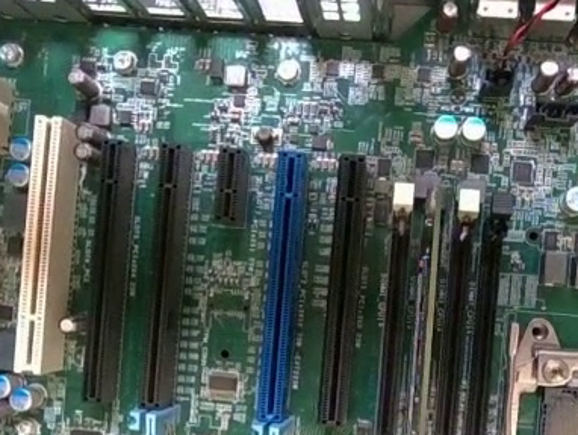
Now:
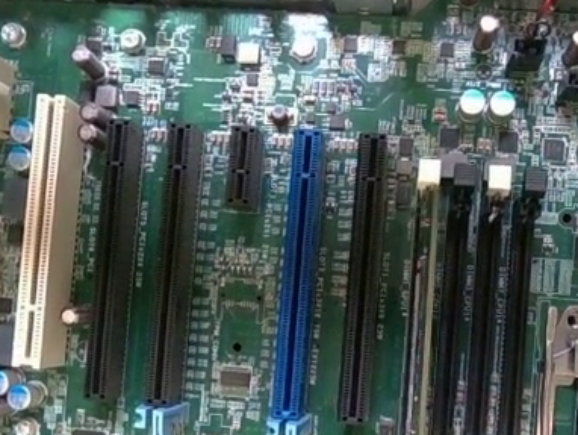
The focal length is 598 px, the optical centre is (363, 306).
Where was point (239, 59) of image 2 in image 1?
[227, 81]
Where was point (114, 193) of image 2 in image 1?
[108, 209]
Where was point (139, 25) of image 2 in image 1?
[132, 46]
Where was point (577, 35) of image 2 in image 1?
[544, 65]
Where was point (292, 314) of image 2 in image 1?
[276, 323]
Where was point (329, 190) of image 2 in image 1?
[311, 207]
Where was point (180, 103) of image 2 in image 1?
[171, 123]
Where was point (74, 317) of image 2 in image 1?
[72, 326]
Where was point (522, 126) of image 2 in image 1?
[493, 149]
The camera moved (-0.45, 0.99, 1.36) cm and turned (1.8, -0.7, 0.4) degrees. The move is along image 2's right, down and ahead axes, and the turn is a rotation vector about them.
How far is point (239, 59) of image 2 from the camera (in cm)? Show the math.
Same point in image 1: (227, 81)
Lens distortion: small
Corrected for the turn = (227, 81) rotated by (-1.8, 0.7, -0.4) degrees = (235, 104)
Shift in y = 104 - 59 = 45 px
Pixels from centre = 104 - 306 = -202 px
Depth = (focal length × move down - pixels from centre × move ahead) / shift = (598 × 0.99 - (-202) × 1.36) / 45 = (592.02 - (-274.72)) / 45 = 866.74 / 45 = 19.3 cm
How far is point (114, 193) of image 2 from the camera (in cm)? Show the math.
Same point in image 1: (108, 209)
Lens distortion: small
Corrected for the turn = (108, 209) rotated by (-1.8, 0.7, -0.4) degrees = (117, 230)
Shift in y = 230 - 193 = 37 px
Pixels from centre = 230 - 306 = -76 px
Depth = (focal length × move down - pixels from centre × move ahead) / shift = (598 × 0.99 - (-76) × 1.36) / 37 = (592.02 - (-103.36)) / 37 = 695.38 / 37 = 18.8 cm
